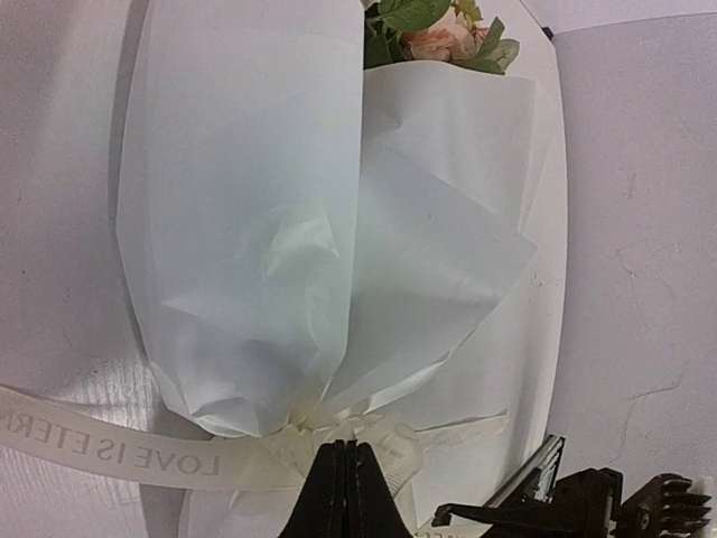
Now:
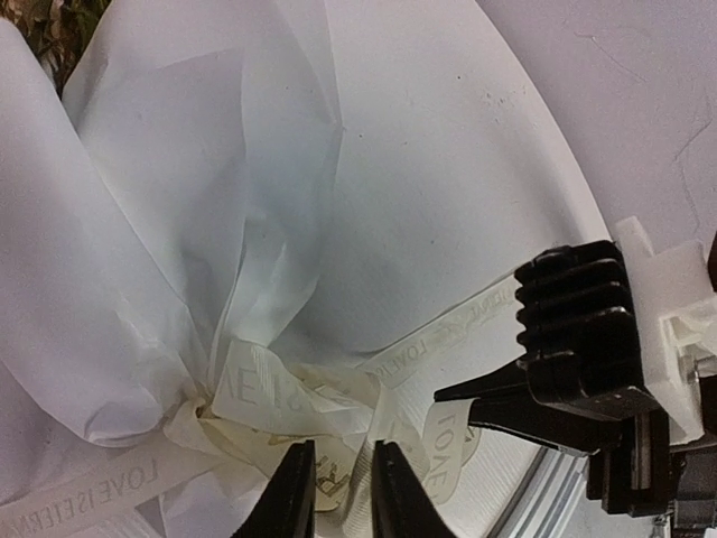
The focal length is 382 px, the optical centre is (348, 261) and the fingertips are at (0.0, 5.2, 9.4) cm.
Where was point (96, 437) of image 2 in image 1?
[207, 421]
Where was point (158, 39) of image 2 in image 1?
[447, 144]
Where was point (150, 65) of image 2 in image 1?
[428, 164]
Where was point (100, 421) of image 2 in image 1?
[220, 409]
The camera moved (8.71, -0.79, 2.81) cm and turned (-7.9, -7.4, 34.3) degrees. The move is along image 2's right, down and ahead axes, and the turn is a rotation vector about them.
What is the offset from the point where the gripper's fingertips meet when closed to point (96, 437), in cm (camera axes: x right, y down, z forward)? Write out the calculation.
Match in image 1: (207, 421)
Lens distortion: too large to triangulate
Depth: about 10.2 cm
Right of the camera: about -8.7 cm
Down from the camera: about 6.0 cm
Offset = (right, down, depth) - fingertips = (-8.7, 6.0, 10.2) - (0.0, 5.2, 9.4) = (-8.7, 0.8, 0.8) cm
Would closing now pinch that exact spot? no
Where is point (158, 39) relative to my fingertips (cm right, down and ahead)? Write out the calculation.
Match in image 1: (447, 144)
Lens distortion: too large to triangulate
Depth: about 11.1 cm
Right of the camera: about -6.9 cm
Down from the camera: about -8.1 cm
Offset = (right, down, depth) - fingertips = (-6.9, -8.1, 11.1) - (0.0, 5.2, 9.4) = (-6.9, -13.3, 1.7) cm
Would closing now pinch that exact spot? no
